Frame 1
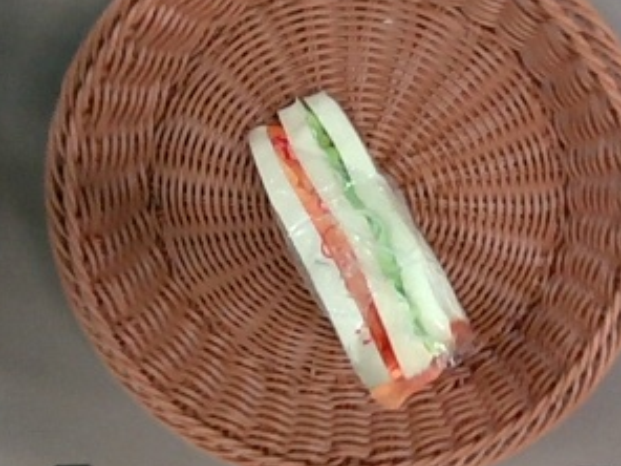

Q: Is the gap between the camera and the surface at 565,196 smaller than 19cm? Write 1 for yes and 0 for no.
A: 0
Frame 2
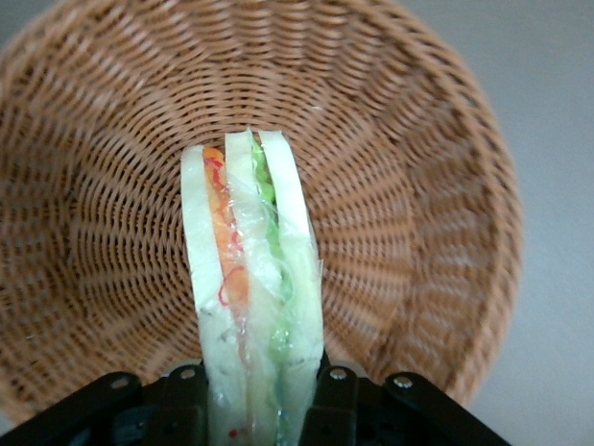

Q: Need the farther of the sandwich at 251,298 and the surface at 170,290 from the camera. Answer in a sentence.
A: Out of the sandwich at 251,298 and the surface at 170,290, the one further from the camera is the surface at 170,290.
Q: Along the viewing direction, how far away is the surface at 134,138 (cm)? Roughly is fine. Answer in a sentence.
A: Relative to the camera, the surface at 134,138 sits at a depth of 22cm.
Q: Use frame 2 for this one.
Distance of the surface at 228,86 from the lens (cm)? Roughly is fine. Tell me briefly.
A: The camera is separated from the surface at 228,86 by 22cm.
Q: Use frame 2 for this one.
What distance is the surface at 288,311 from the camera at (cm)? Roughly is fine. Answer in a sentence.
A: From where the picture was taken, the surface at 288,311 is about 13cm away.
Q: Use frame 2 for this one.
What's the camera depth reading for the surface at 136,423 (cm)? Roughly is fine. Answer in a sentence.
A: The range from the camera to the surface at 136,423 is 10cm.
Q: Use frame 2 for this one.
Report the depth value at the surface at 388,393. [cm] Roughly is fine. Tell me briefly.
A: The scene depth at the surface at 388,393 is 11cm.
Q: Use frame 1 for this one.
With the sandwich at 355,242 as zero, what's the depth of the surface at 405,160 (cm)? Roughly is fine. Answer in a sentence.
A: The additional distance from the camera to the surface at 405,160, beyond the sandwich at 355,242, is 6cm.
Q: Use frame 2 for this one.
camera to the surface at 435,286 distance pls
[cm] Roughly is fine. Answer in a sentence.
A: The range from the camera to the surface at 435,286 is 22cm.
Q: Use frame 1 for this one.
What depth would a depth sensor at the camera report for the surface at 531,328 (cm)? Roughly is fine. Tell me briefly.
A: Measured from the camera, the surface at 531,328 is 43cm away.
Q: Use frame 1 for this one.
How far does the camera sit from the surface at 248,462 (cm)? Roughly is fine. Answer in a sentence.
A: The image puts the surface at 248,462 at a depth of 43cm.
